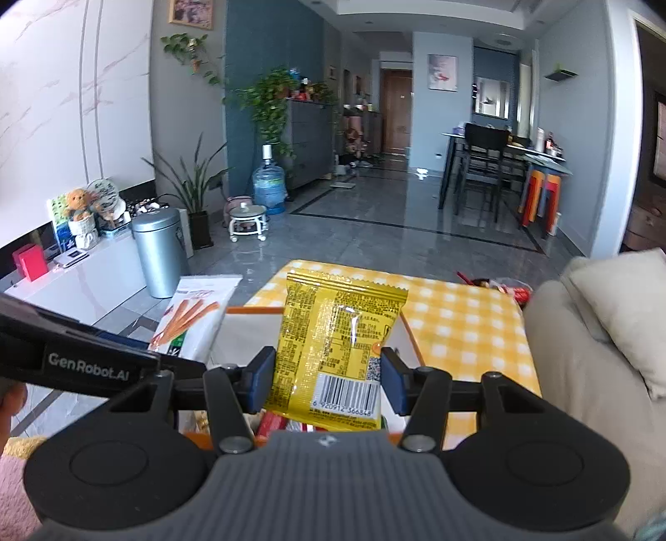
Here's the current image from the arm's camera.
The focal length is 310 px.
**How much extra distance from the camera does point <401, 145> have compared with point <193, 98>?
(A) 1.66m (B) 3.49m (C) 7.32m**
(B) 3.49m

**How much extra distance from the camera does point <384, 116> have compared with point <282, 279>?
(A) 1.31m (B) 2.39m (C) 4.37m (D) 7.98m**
(C) 4.37m

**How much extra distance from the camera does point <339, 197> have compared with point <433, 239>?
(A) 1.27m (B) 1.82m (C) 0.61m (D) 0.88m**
(D) 0.88m

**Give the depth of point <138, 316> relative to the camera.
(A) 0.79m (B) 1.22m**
(B) 1.22m

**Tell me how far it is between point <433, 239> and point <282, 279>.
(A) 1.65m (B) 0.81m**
(A) 1.65m

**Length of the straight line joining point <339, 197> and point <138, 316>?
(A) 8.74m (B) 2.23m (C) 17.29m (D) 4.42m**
(B) 2.23m

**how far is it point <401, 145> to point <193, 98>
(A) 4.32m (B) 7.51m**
(A) 4.32m

